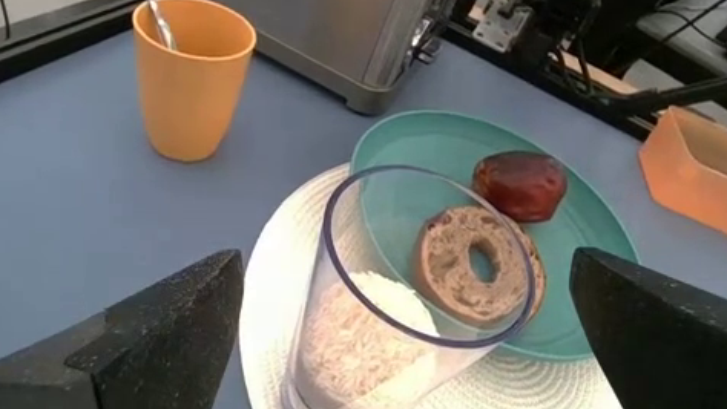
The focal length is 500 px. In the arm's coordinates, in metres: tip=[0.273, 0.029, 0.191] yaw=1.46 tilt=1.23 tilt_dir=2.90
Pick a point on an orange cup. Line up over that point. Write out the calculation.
Orange cup: pixel (192, 77)
Where the gripper would land: below the picture
Error right in the picture ~ -0.088 m
Error up in the picture ~ 0.222 m
Picture right, in the arm's axes = (cos(yaw), sin(yaw)) = (cos(1.46), sin(1.46)) = (0.111, 0.994)
Picture up, in the arm's axes = (-sin(yaw), cos(yaw)) = (-0.994, 0.111)
Move = error right * picture right + error up * picture up = -0.088 * (0.111, 0.994) + 0.222 * (-0.994, 0.111) = (-0.230, -0.063) m
New position = tip + move = (0.273, 0.029) + (-0.230, -0.063) = (0.043, -0.034) m
Length of the move = sqrt((-0.230)**2 + (-0.063)**2) = 0.238 m
Already lined up (within 0.02 m)? 0.238 >= 0.02, so no
